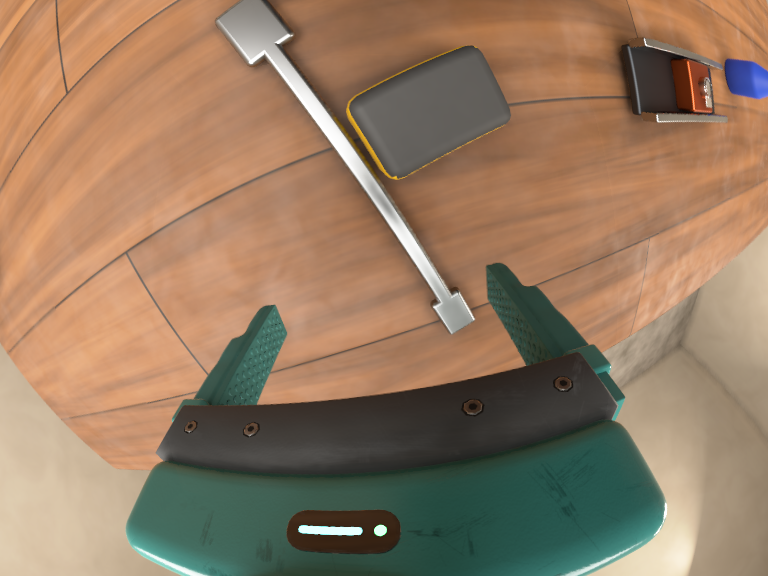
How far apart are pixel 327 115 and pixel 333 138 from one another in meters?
0.013

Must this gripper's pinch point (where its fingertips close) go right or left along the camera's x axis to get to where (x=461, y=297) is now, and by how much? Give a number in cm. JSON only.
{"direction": "right", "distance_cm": 5.7}

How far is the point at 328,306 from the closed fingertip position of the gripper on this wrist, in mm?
64

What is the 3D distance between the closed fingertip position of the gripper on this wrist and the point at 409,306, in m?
0.065

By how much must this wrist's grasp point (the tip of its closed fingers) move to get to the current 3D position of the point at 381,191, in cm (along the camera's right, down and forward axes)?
(0.0, -6.2, 1.1)

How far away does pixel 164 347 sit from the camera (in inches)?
7.97

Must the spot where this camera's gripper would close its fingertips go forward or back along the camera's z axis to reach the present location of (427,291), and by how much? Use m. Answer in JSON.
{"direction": "forward", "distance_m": 0.057}

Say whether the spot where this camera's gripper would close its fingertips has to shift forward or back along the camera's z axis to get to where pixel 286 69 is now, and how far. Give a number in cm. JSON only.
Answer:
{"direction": "back", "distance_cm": 3.0}

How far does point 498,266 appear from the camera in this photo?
0.137m

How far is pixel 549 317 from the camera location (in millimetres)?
93

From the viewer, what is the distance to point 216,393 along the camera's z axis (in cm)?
9.3

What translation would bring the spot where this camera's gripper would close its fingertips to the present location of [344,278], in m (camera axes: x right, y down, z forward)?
(-0.024, -0.013, 0.043)

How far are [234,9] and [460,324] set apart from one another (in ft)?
0.847

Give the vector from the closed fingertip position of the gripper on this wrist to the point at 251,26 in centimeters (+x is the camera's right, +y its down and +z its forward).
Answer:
(-7.0, -14.8, -4.7)

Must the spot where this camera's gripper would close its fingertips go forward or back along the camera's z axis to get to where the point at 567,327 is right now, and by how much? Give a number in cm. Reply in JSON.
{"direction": "back", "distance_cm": 6.6}

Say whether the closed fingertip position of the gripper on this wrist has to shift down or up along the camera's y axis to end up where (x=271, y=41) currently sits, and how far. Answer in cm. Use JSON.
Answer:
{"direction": "up", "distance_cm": 13.8}

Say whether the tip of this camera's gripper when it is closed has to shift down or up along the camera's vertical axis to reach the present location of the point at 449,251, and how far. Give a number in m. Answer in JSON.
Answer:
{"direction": "up", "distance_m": 0.032}

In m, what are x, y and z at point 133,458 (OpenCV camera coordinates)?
(-0.385, 0.262, 0.288)

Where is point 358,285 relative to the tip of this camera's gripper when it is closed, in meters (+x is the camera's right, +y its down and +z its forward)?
(-0.015, -0.009, 0.047)
